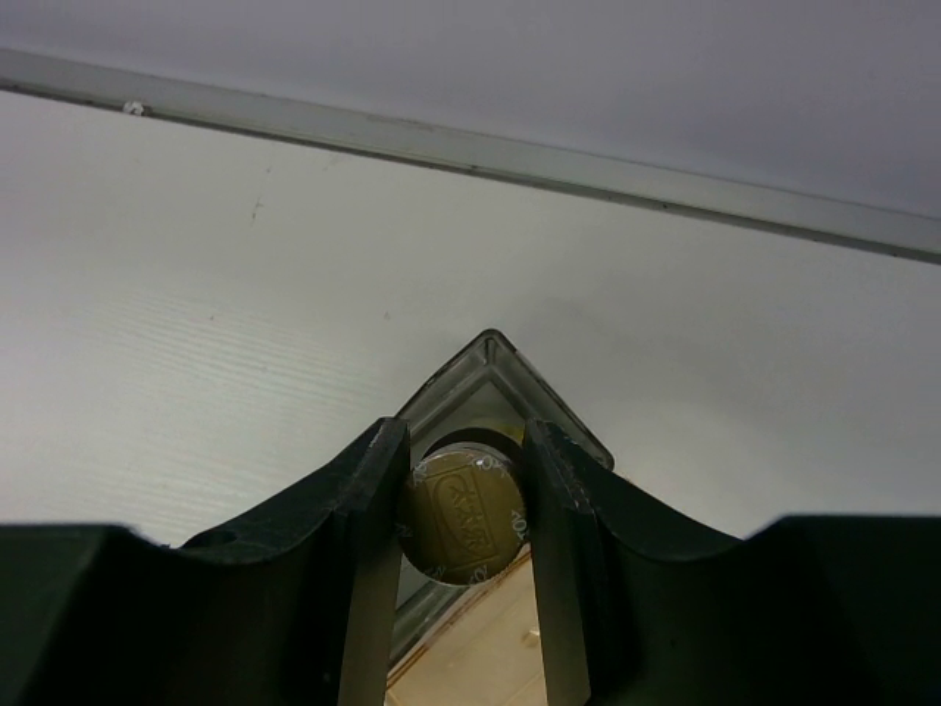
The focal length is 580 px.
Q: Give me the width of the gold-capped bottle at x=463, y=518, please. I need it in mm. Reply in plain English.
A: Around 26 mm across.
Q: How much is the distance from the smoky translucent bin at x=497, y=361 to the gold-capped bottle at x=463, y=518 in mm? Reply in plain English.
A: Around 136 mm.
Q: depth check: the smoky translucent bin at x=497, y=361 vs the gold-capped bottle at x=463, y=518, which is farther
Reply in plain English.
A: The smoky translucent bin, it's more distant.
